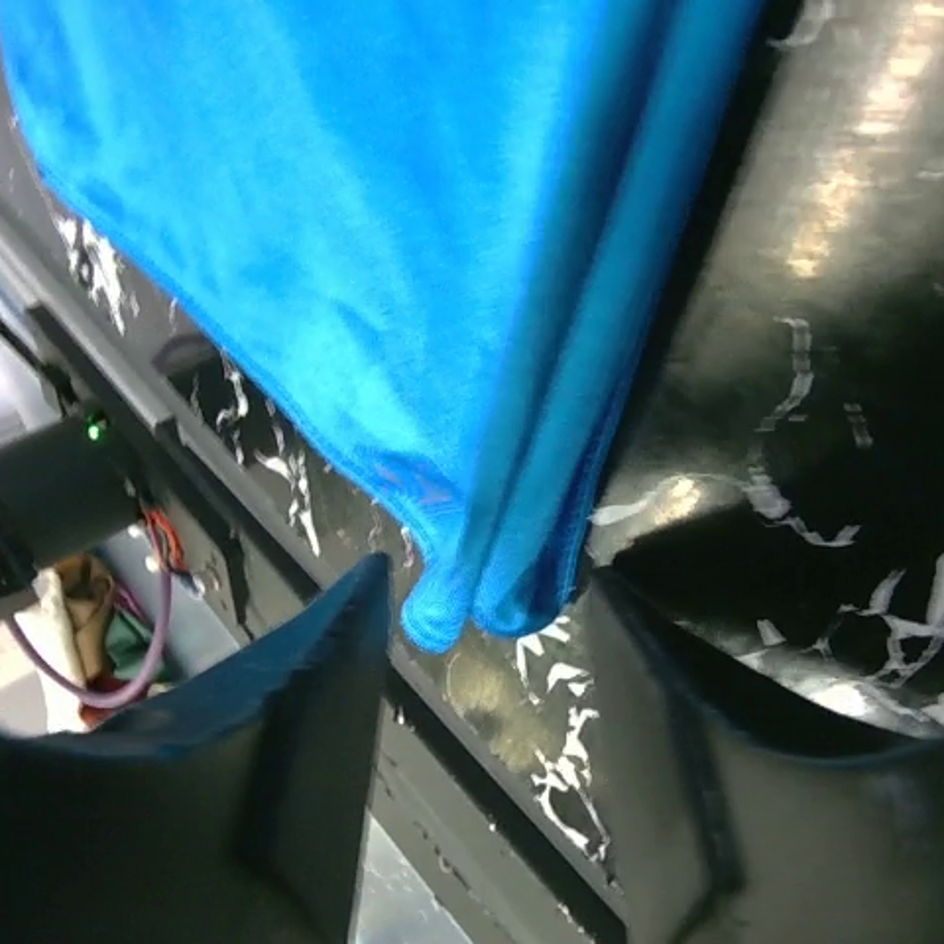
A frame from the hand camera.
What's the spacing between the jaw tips and the blue napkin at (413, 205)?
[a] 7.0 centimetres
[b] 10.6 centimetres
[c] 24.2 centimetres
[d] 16.0 centimetres

[a] 7.0 centimetres

